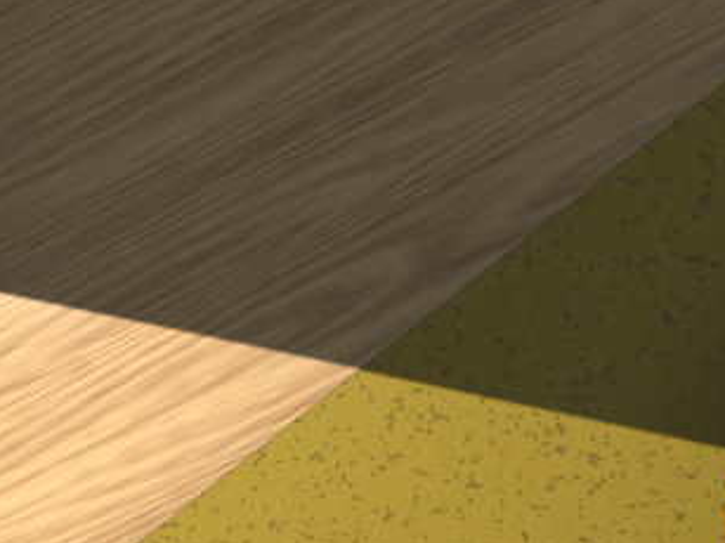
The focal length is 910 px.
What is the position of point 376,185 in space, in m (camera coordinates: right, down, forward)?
(0.004, -0.026, 0.266)

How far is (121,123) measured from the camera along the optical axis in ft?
0.861

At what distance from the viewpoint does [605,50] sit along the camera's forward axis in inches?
10.09

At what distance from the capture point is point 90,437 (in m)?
0.286

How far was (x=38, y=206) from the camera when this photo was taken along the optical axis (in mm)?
269

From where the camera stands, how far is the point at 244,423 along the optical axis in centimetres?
28.5

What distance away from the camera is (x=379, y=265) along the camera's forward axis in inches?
10.72

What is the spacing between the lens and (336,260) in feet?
0.893

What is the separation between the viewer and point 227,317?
27.7cm

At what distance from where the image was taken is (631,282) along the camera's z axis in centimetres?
27.2
